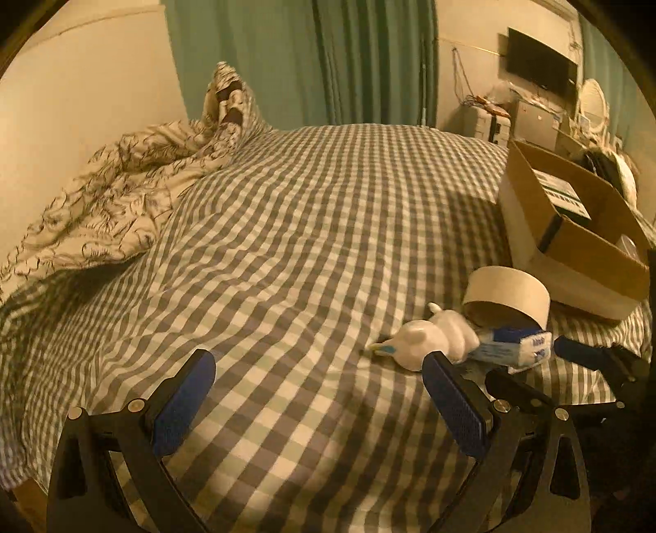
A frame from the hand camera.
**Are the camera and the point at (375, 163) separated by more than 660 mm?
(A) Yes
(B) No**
B

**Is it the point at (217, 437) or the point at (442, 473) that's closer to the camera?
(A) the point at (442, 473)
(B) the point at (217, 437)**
B

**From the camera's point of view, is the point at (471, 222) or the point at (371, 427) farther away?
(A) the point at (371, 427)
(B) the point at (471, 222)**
B

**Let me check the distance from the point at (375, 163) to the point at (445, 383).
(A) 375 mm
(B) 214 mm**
A

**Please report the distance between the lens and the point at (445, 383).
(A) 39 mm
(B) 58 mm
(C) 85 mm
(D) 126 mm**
C

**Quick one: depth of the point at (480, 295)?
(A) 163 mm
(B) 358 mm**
A

